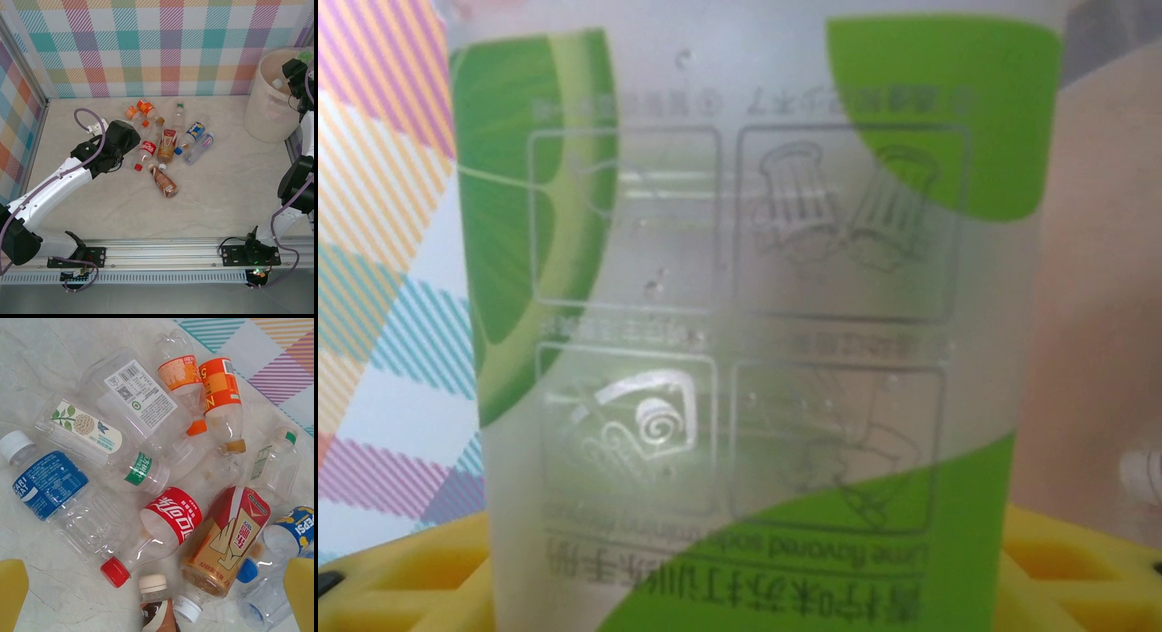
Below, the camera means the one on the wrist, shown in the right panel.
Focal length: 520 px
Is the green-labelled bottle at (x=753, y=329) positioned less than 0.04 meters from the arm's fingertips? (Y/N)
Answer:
N.
